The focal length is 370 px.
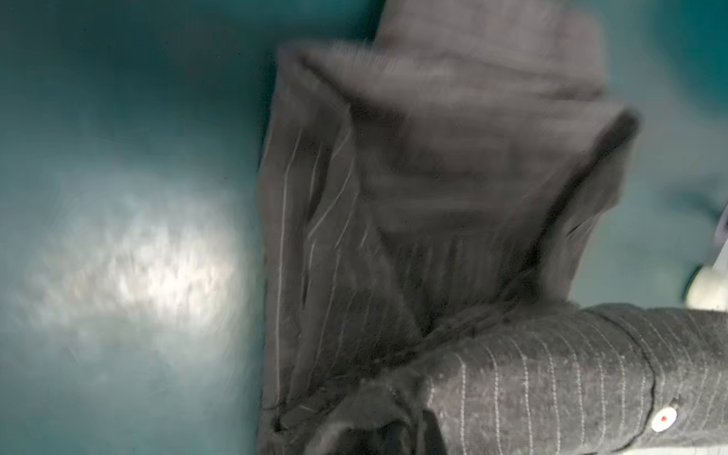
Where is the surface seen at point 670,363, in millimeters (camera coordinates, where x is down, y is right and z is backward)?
(57, 136, -149)

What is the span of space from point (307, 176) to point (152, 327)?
8.6cm

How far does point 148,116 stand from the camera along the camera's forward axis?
0.458 ft

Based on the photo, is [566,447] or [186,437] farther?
[186,437]

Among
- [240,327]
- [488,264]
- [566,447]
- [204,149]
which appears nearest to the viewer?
[566,447]

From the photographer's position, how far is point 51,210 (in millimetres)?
137

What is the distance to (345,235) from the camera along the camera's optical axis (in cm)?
18.3

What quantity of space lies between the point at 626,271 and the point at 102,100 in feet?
1.444

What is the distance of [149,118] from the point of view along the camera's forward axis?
140mm

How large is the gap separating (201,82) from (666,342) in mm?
220

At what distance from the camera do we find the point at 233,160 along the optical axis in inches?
6.17

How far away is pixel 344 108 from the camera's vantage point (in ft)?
0.512

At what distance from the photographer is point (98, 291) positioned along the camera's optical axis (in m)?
0.152

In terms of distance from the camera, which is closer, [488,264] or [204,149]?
[204,149]

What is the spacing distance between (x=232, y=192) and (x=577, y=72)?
19.6cm

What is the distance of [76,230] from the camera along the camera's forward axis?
14.2 centimetres

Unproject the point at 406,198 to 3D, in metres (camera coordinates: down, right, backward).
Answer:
(-0.014, 0.024, -0.195)

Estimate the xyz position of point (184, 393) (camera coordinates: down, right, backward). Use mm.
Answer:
(71, -81, -182)

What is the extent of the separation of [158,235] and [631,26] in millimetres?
306

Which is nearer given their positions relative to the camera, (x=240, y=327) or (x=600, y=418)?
(x=600, y=418)

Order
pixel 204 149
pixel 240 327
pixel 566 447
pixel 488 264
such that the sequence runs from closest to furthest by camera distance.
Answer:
pixel 566 447, pixel 204 149, pixel 240 327, pixel 488 264

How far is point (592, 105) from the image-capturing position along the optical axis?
21.7 centimetres

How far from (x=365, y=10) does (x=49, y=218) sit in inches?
5.30
